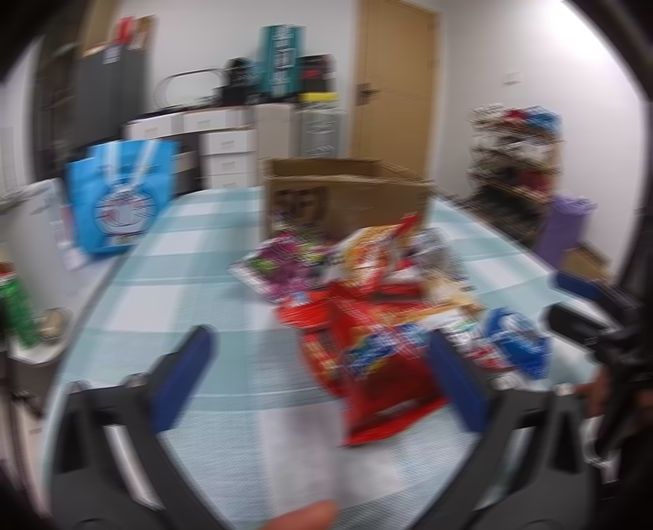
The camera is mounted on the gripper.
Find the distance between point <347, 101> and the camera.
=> 2531 mm
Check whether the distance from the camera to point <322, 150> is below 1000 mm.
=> no
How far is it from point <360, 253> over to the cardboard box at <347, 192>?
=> 129 mm
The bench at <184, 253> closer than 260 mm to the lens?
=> no
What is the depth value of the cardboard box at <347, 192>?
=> 360 mm
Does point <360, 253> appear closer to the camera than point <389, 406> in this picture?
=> no
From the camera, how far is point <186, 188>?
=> 2247 mm
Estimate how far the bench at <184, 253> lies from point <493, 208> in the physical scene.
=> 2518 mm
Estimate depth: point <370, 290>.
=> 242 mm
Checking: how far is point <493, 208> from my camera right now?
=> 1972 mm
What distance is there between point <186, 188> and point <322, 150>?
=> 1426 mm
